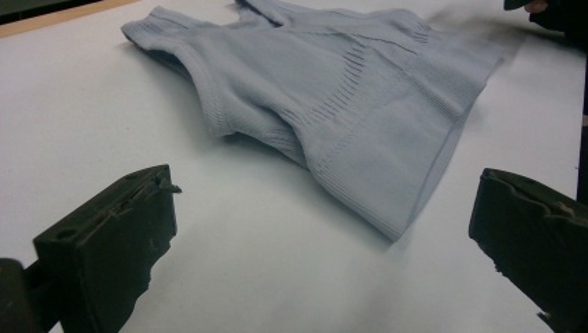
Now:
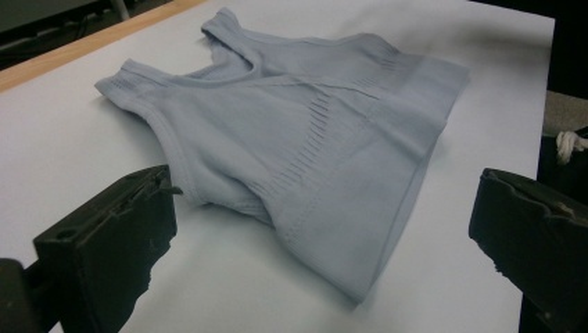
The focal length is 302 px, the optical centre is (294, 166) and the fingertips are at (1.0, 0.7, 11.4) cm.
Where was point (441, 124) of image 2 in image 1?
[482, 84]
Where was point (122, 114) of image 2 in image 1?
[147, 58]
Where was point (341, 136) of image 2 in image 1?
[377, 84]
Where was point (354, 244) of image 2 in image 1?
[389, 184]
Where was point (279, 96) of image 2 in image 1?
[313, 43]
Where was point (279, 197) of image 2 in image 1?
[312, 128]
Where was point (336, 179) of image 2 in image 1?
[371, 122]
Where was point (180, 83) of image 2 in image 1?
[211, 26]
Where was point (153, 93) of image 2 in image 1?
[182, 33]
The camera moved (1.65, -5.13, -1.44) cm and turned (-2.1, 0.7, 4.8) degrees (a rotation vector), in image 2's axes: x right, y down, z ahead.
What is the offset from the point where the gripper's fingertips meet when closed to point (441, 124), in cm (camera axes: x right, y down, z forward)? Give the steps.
Match in image 1: (482, 84)
Lens distortion: small
With the camera's turn undone = (482, 84) rotated by (2.1, -0.7, -4.8) degrees = (471, 57)
Shift in y = 57 - 124 = -67 px
Pixels from centre = 57 - 166 = -109 px
Depth = (focal length · move down - pixels from centre · move ahead) / shift = (302 · (-5.13) - (-109) · (-1.44)) / (-67) = (-1549.26 - 156.96) / (-67) = -1706.22 / (-67) = 25.5 cm
Right of the camera = (x - centre x) · depth / focal length = (441 - 294) · 25.5 / 302 = 12.4 cm
Down from the camera = (y - centre y) · depth / focal length = (124 - 166) · 25.5 / 302 = -3.5 cm
From the fingertips = (right, down, depth) - fingertips = (12.4, -3.5, 25.5) - (1.0, 0.7, 11.4) = (11.4, -4.2, 14.1) cm
Between the fingers? no
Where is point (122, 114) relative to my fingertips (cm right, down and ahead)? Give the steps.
Match in image 1: (147, 58)
Lens distortion: small
With the camera's turn undone = (147, 58) rotated by (2.1, -0.7, -4.8) degrees = (131, 58)
Shift in y = 58 - 114 = -56 px
Pixels from centre = 58 - 166 = -108 px
Depth = (focal length · move down - pixels from centre · move ahead) / shift = (302 · (-5.13) - (-108) · (-1.44)) / (-56) = (-1549.26 - 155.52) / (-56) = -1704.78 / (-56) = 30.4 cm
Right of the camera = (x - centre x) · depth / focal length = (122 - 294) · 30.4 / 302 = -17.3 cm
Down from the camera = (y - centre y) · depth / focal length = (114 - 166) · 30.4 / 302 = -5.2 cm
From the fingertips = (right, down, depth) - fingertips = (-17.3, -5.2, 30.4) - (1.0, 0.7, 11.4) = (-18.3, -5.9, 19.0) cm
Between the fingers? no
